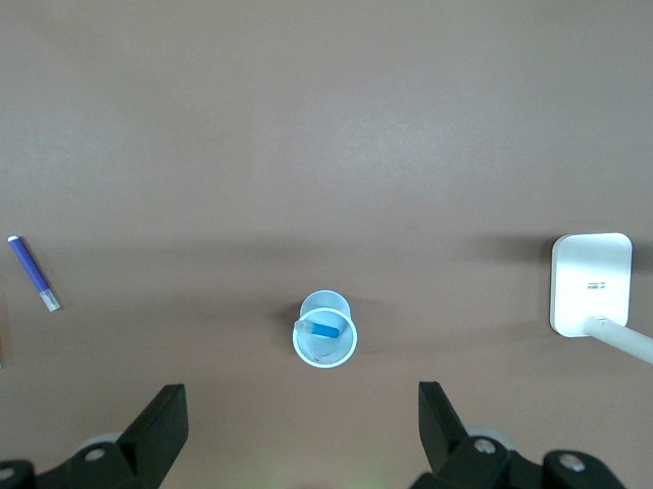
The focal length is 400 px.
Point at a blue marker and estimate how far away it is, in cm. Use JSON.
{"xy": [16, 243], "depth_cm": 62.2}
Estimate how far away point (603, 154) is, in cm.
60.9
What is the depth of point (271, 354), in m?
0.660
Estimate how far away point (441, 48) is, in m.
0.587
